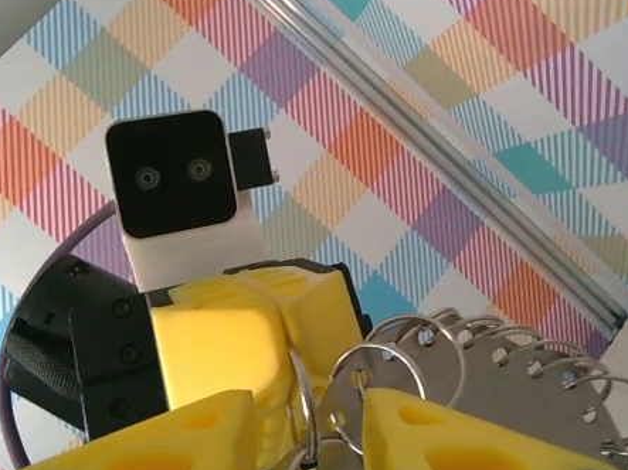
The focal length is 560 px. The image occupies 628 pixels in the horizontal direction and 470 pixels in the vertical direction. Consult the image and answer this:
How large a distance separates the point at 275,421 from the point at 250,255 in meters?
0.093

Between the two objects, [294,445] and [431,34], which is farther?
[431,34]

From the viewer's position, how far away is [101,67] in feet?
2.474

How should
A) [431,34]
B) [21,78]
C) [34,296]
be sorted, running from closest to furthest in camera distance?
[34,296] → [431,34] → [21,78]

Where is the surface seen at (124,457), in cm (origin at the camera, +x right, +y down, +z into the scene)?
(-2.4, 2.9, 7.2)

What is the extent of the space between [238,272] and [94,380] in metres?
0.056

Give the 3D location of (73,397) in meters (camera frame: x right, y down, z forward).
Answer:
(-0.110, 0.074, 0.253)

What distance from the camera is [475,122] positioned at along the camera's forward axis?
0.739m

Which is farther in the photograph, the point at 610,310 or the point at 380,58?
the point at 610,310

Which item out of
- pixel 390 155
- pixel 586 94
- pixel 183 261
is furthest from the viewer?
pixel 390 155

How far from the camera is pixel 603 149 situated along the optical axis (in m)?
0.609

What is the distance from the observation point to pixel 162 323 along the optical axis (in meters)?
0.128

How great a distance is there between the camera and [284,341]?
0.114m

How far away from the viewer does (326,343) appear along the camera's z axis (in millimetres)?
123

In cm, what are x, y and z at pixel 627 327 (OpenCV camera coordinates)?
(47.0, 13.9, 85.2)

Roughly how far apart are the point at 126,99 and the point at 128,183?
632 mm

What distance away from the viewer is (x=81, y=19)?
0.748 m

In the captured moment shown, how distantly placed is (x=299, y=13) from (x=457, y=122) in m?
0.275

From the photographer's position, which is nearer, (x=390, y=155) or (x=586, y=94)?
(x=586, y=94)

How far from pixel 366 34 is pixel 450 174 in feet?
0.826

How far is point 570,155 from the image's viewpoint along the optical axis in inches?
25.92

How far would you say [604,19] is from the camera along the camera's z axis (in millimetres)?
468

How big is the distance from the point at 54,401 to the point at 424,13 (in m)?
0.549
